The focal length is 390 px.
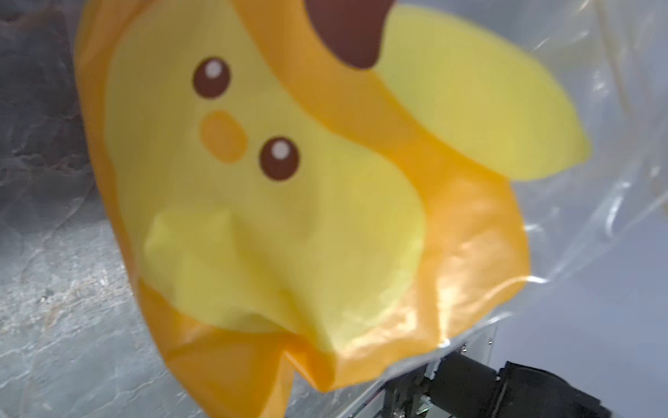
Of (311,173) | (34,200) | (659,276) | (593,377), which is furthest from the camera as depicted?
(593,377)

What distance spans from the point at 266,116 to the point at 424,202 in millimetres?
31

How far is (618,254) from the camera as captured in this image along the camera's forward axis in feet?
2.107

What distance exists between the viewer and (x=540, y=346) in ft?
2.386

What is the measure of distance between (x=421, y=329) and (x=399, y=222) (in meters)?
0.021

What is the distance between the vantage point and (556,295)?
695 mm

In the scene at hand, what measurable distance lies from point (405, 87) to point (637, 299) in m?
0.715

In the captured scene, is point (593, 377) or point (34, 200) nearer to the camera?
point (34, 200)

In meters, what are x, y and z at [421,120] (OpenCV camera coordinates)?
(0.014, -0.014, 0.072)

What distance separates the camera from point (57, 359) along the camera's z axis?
0.124 meters

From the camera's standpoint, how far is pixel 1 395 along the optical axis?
110 mm

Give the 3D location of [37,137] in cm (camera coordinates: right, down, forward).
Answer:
(-9.2, -2.1, 10.6)

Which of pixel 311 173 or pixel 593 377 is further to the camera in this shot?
pixel 593 377

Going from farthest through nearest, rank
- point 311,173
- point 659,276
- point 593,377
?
point 593,377
point 659,276
point 311,173

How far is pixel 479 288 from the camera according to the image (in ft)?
0.262

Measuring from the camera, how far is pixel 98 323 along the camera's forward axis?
134mm

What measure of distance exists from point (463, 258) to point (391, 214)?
1.6cm

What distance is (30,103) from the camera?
4.04 inches

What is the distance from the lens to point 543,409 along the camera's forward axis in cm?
37.1

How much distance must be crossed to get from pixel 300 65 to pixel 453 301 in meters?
0.049

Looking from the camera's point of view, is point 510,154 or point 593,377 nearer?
point 510,154

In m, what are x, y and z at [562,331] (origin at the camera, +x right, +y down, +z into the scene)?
(0.353, 0.184, 0.704)

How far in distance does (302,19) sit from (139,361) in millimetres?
146
